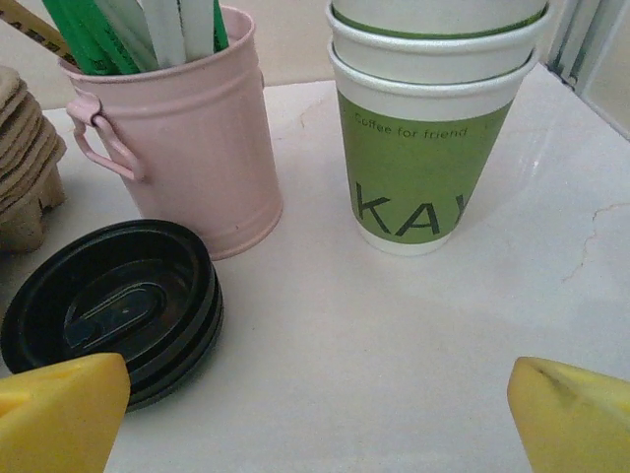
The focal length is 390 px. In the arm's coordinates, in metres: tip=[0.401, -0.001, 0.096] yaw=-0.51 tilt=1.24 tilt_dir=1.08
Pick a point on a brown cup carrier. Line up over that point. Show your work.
Brown cup carrier: pixel (31, 147)
Spot straight below the gripper: (331, 467)
Gap right in the image: about -0.173 m
Gap up in the image: about 0.155 m
Image right, in the arm's axes = (cos(yaw), sin(yaw)) = (cos(-0.51), sin(-0.51)) = (0.873, -0.488)
Image up, in the arm's axes = (-sin(yaw), cos(yaw)) = (0.488, 0.873)
Move = gap right * image right + gap up * image up = -0.173 * (0.873, -0.488) + 0.155 * (0.488, 0.873) = (-0.075, 0.220) m
Goal = tip + move = (0.401, -0.001) + (-0.075, 0.220) = (0.326, 0.219) m
Distance to move = sqrt((-0.075)^2 + 0.220^2) = 0.232 m
Lined up before moving (within 0.02 m)? 0.232 >= 0.02, so no
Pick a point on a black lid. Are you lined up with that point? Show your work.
Black lid: pixel (132, 290)
Spot straight below the gripper: (331, 467)
Gap right in the image: about -0.096 m
Gap up in the image: about 0.073 m
Image right, in the arm's axes = (cos(yaw), sin(yaw)) = (cos(-0.51), sin(-0.51)) = (0.873, -0.488)
Image up, in the arm's axes = (-sin(yaw), cos(yaw)) = (0.488, 0.873)
Move = gap right * image right + gap up * image up = -0.096 * (0.873, -0.488) + 0.073 * (0.488, 0.873) = (-0.048, 0.111) m
Goal = tip + move = (0.401, -0.001) + (-0.048, 0.111) = (0.353, 0.110) m
Distance to move = sqrt((-0.048)^2 + 0.111^2) = 0.121 m
Lined up (within 0.02 m)? 0.121 >= 0.02, so no
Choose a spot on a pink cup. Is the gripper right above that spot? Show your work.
Pink cup: pixel (182, 130)
Spot straight below the gripper: (331, 467)
Gap right in the image: about -0.060 m
Gap up in the image: about 0.113 m
Image right, in the arm's axes = (cos(yaw), sin(yaw)) = (cos(-0.51), sin(-0.51)) = (0.873, -0.488)
Image up, in the arm's axes = (-sin(yaw), cos(yaw)) = (0.488, 0.873)
Move = gap right * image right + gap up * image up = -0.060 * (0.873, -0.488) + 0.113 * (0.488, 0.873) = (0.003, 0.128) m
Goal = tip + move = (0.401, -0.001) + (0.003, 0.128) = (0.404, 0.127) m
Distance to move = sqrt(0.003^2 + 0.128^2) = 0.128 m
Lined up (within 0.02 m)? 0.128 >= 0.02, so no
